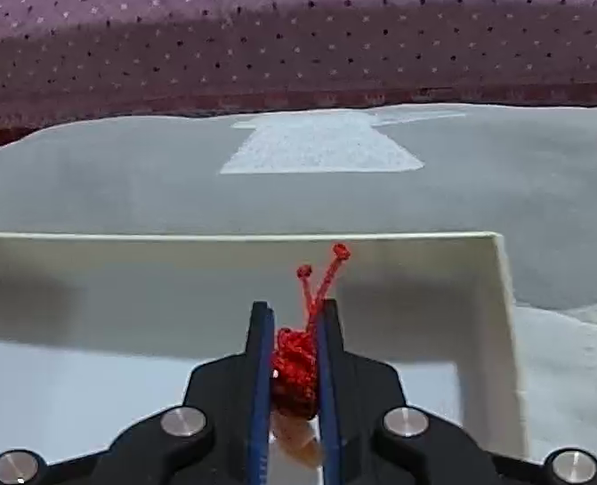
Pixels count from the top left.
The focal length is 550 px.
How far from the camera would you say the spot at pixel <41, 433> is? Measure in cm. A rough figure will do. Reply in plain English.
The z-distance from the camera to the spot at pixel <41, 433> is 15 centimeters.
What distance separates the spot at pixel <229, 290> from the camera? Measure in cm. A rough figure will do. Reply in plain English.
The spot at pixel <229, 290> is at a depth of 15 centimeters.
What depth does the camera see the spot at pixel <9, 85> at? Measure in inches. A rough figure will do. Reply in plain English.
Relative to the camera, the spot at pixel <9, 85> sits at a depth of 33 inches.
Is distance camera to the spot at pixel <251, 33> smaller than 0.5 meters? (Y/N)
N
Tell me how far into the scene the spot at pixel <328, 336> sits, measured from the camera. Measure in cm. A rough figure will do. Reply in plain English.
The spot at pixel <328, 336> is at a depth of 11 centimeters.
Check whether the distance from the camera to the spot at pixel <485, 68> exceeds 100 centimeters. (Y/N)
N
